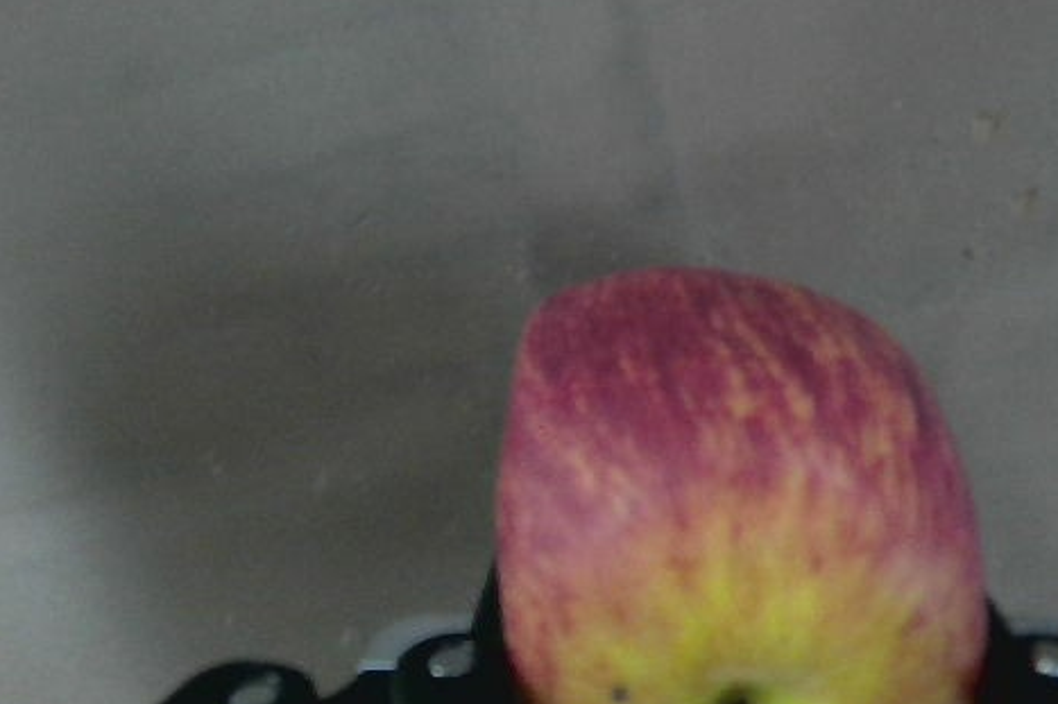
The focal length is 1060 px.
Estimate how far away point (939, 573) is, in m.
0.11
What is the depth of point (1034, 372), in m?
0.17
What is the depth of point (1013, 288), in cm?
16.4
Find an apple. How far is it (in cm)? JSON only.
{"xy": [739, 576], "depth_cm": 10.3}
